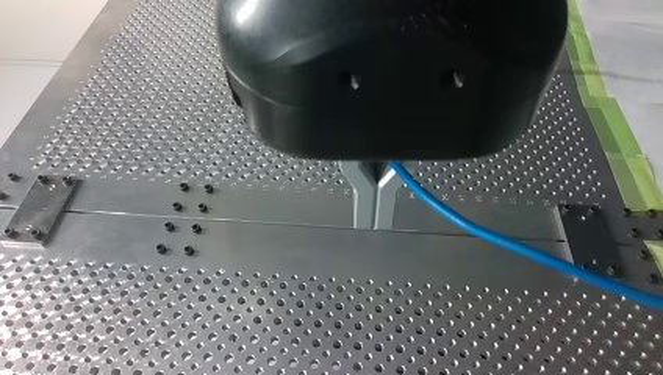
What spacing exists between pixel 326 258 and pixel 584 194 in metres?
0.327

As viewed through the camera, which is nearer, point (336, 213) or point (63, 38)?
point (336, 213)

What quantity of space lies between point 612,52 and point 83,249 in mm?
828

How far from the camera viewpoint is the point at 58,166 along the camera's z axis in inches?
23.53

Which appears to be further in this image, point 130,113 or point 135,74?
point 135,74

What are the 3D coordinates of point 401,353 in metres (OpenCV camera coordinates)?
(0.061, 0.144, 0.451)

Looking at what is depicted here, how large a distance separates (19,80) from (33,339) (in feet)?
5.388

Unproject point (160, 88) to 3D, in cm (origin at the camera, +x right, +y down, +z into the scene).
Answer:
(-26.0, -16.8, 70.0)

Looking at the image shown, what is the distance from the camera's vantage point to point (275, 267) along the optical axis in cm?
50.9

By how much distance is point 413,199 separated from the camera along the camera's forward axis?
0.573 meters

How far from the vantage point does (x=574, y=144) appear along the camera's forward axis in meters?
0.637

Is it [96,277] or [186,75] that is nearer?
[96,277]

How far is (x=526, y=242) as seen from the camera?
53.4 cm

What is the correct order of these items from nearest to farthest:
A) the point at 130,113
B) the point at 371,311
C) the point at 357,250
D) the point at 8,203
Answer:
1. the point at 371,311
2. the point at 357,250
3. the point at 8,203
4. the point at 130,113

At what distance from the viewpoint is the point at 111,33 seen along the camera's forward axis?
2.594 feet

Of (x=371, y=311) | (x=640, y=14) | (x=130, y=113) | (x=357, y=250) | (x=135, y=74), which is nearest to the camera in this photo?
(x=371, y=311)

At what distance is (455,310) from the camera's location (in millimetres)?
481

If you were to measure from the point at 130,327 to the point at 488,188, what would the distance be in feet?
1.407

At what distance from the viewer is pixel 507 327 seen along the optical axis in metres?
0.471

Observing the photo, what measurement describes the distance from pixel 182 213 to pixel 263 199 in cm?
9.5

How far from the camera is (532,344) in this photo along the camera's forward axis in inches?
18.08

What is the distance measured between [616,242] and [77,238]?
602 millimetres

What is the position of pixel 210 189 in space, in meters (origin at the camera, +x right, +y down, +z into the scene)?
(-0.153, -0.015, 0.575)
